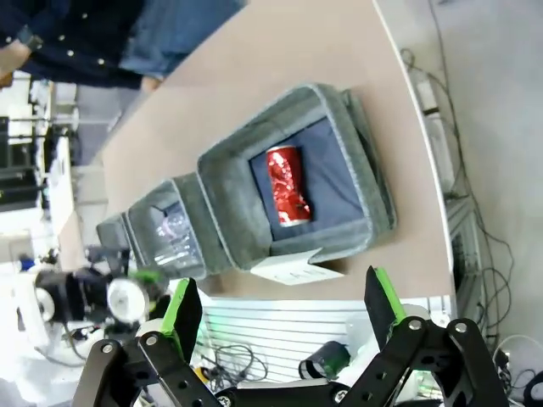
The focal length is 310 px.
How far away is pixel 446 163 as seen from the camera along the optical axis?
1.049m

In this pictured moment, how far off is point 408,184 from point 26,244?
20.384 feet

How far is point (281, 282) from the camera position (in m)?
0.543

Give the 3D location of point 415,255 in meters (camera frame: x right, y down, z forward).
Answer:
(0.206, 0.066, 0.407)

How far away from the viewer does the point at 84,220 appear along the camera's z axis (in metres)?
2.002

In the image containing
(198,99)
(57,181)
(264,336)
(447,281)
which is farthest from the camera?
(57,181)

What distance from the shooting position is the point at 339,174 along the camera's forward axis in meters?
0.465

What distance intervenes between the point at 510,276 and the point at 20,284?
1393 mm

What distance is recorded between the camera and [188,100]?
2.341 feet

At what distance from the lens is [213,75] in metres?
0.643

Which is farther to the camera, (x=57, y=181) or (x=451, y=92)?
(x=57, y=181)

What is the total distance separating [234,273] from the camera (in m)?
0.679

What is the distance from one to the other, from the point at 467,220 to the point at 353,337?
28.13 inches

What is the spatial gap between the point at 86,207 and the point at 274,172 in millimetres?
2087

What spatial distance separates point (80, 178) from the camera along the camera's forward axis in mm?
2018

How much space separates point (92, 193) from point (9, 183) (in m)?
4.053

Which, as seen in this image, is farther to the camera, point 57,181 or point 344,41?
point 57,181

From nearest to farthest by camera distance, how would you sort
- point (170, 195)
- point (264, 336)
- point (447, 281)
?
point (447, 281), point (170, 195), point (264, 336)

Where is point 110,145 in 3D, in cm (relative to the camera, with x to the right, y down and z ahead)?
(-64.7, -25.8, 111.7)

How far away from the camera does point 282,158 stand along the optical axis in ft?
1.591

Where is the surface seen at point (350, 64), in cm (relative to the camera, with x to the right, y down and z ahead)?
(12.2, -22.3, 43.0)

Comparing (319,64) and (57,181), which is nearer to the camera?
(319,64)

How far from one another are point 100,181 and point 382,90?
2.302 m
